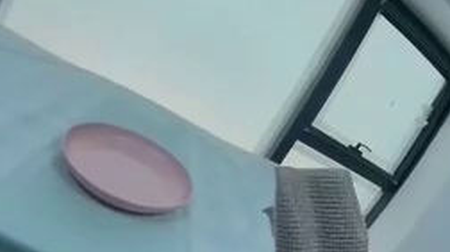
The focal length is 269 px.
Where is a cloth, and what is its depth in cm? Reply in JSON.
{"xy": [318, 218], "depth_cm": 12.1}
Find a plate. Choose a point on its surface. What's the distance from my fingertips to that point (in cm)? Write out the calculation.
Where the fingertips would meet: at (232, 251), depth ≈ 11.0 cm
Plate: at (125, 166), depth ≈ 49.7 cm
Ahead = object depth - fingertip depth = 49.7 - 11.0 = 38.7 cm
Right of the fingertips ≈ -17.7 cm
Down from the fingertips ≈ 2.2 cm
Distance = sqrt(ahead^2 + right^2 + down^2) = sqrt(38.7^2 + (-17.7)^2 + 2.2^2) = 42.6 cm
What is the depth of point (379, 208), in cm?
159.1
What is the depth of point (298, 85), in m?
1.37
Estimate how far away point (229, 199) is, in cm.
60.8
